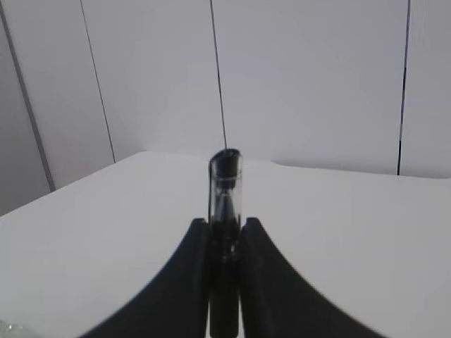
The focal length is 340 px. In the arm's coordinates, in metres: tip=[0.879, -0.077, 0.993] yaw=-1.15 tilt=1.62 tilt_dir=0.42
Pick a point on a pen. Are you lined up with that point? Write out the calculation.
Pen: pixel (225, 210)
Spot straight below the gripper: (223, 228)
Gap right in the picture ≈ 0.001 m
Gap up in the picture ≈ -0.009 m, ignoring height (the point only appears above the landing spot because of the viewpoint)
Picture right, in the arm's axes = (cos(yaw), sin(yaw)) = (cos(-1.15), sin(-1.15)) = (0.408, -0.913)
Picture up, in the arm's axes = (-sin(yaw), cos(yaw)) = (0.913, 0.408)
Move = gap right × picture right + gap up × picture up = 0.001 × (0.408, -0.913) + (-0.009) × (0.913, 0.408) = (-0.008, -0.005) m
New position = tip + move = (0.879, -0.077) + (-0.008, -0.005) = (0.871, -0.082) m
Length of the move = √((-0.008)² + (-0.005)²) = 0.009 m
Lined up (within 0.02 m)? 0.009 < 0.02, so yes
